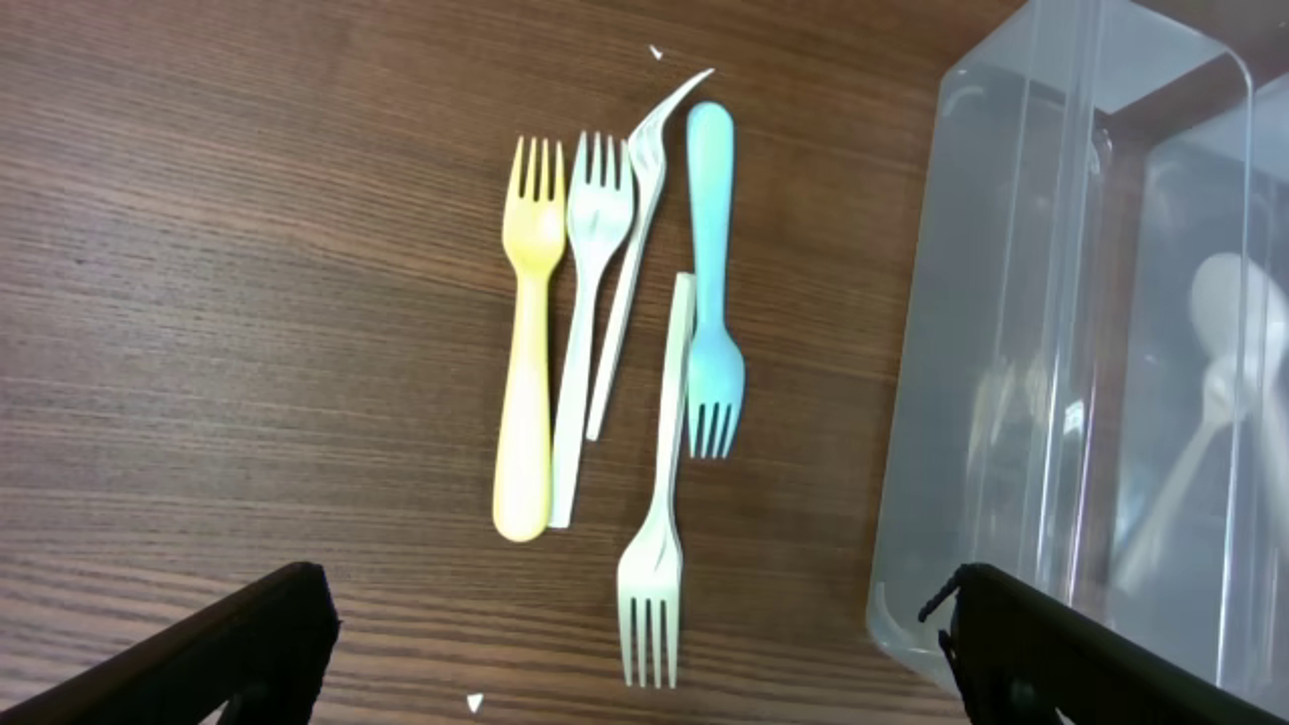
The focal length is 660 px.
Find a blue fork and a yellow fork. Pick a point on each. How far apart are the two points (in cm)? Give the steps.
Blue fork: at (713, 353), depth: about 27.6 cm
Yellow fork: at (534, 202), depth: about 27.0 cm
Difference in the image plane: about 9.7 cm
Depth difference = 27.6 - 27.0 = 0.6 cm
Straight-line distance = sqrt(difference in the image plane^2 + depth difference^2) = sqrt(9.7^2 + 0.6^2) = 9.7 cm
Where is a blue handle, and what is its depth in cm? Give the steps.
Pixel: (709, 133)
Opposite edges: (710, 103), (710, 323)
Apparent size = 323 - 103 = 220 px
True size: about 10.0 cm
Depth = focal length * true size / apparent size = 660 * 10.0 / 220 = 30.0 cm
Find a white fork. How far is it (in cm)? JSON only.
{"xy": [651, 564], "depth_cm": 26.3}
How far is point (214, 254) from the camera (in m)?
0.240
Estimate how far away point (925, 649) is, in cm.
28.9
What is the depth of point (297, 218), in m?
0.249
